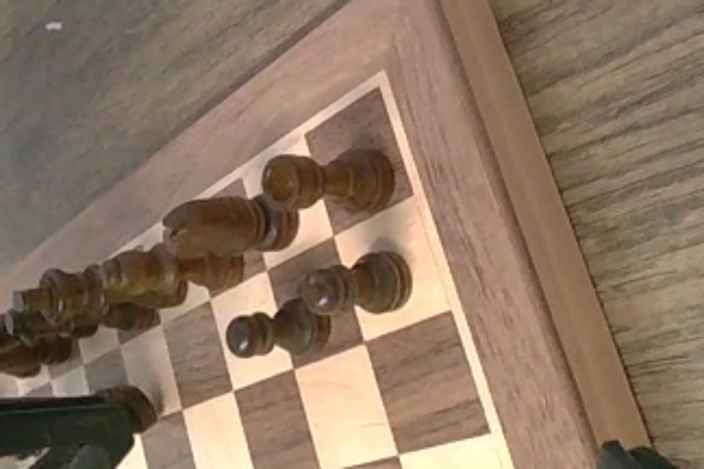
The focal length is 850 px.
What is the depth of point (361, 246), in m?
0.22
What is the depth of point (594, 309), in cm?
19.7
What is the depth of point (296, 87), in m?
0.24
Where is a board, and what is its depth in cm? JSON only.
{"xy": [409, 454], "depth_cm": 21.3}
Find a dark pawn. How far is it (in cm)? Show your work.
Position in the image: (296, 331)
Endpoints: (226, 332), (330, 324)
Size in pixels = √((330 - 226)² + (332 - 324)²) = 104 px
Real size ≈ 2.9 cm
Depth = focal length · real size / size in pixels = 850 · 2.9 / 104 = 23.7 cm
